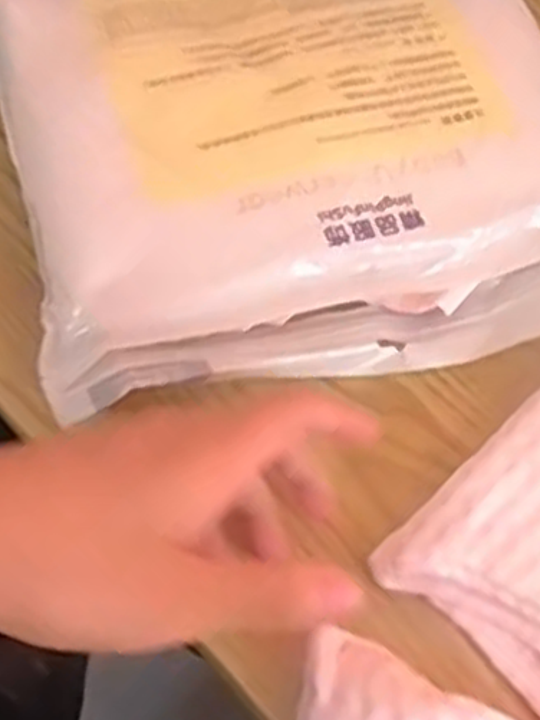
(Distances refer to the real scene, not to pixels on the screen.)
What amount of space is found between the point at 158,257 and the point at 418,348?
0.386 feet

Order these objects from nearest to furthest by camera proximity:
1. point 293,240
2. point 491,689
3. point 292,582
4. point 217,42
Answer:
point 292,582
point 491,689
point 293,240
point 217,42

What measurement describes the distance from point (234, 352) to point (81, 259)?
2.97 inches

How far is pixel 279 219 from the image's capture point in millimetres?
411

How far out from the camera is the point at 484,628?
374mm

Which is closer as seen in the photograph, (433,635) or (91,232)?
(433,635)

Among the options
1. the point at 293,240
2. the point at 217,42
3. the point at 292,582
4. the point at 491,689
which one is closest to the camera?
the point at 292,582

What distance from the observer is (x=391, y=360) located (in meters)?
0.42

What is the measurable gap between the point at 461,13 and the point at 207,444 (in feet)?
0.94

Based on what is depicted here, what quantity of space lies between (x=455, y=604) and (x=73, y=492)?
0.16 meters

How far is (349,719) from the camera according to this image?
33.0 centimetres

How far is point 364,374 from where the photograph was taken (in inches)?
16.56

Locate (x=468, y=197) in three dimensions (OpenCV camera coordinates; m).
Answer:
(0.087, -0.071, 0.426)

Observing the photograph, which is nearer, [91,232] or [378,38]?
[91,232]

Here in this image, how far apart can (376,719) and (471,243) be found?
199mm

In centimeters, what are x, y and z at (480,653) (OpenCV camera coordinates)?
(7.9, 11.1, 37.3)

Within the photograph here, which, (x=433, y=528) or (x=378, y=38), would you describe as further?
(x=378, y=38)

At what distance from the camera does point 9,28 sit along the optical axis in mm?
482

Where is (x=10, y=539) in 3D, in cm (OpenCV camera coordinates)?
(-7.5, 5.2, 28.8)

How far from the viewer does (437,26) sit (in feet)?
1.55

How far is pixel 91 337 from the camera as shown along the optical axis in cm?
39.5

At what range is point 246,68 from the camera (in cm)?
44.7

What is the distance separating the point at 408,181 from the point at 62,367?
6.59 inches
